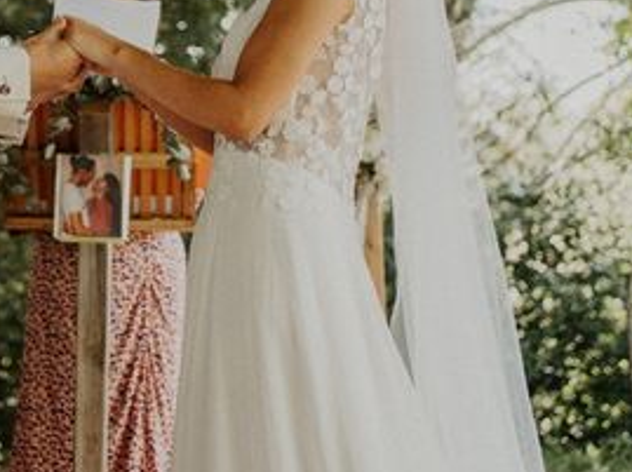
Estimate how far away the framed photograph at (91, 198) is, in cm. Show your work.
Opposite edges: (91, 154), (91, 242)
Physical span ≈ 17.6 cm
Span in the image = 242 − 154 = 88 px
Focal length ≈ 1810 px
Depth = focal length × physical span ÷ span in the image = 1810 × 17.6 ÷ 88 = 362.0 cm
